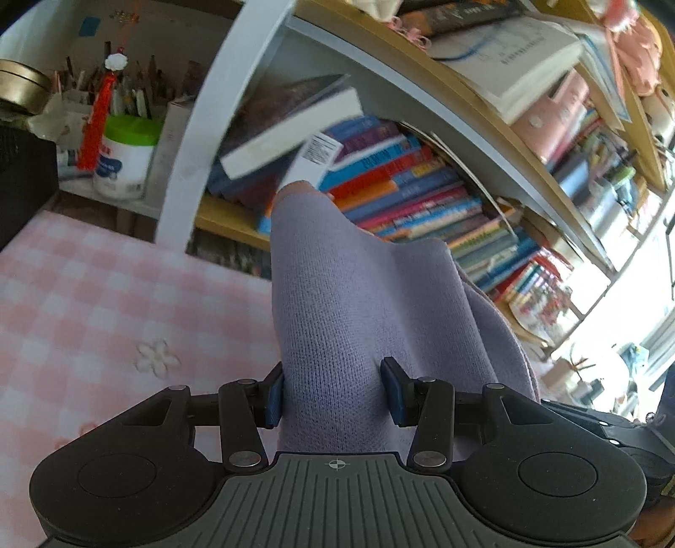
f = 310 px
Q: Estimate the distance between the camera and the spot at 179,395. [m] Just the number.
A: 0.082
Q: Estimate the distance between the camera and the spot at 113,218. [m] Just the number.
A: 0.326
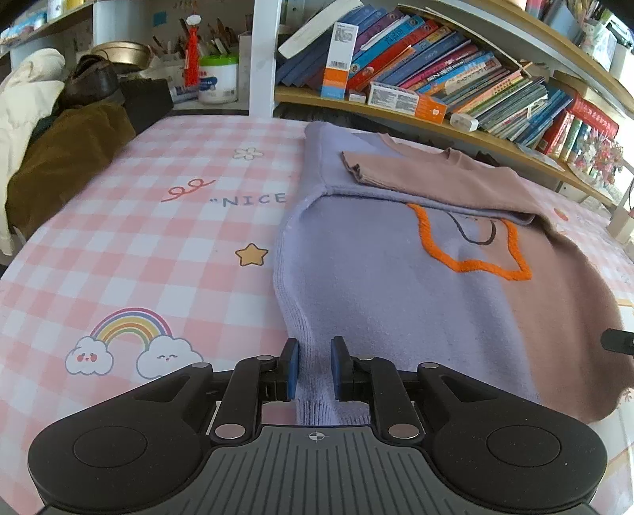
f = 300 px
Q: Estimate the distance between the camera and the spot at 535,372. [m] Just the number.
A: 0.172
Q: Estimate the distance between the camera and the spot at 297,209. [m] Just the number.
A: 0.245
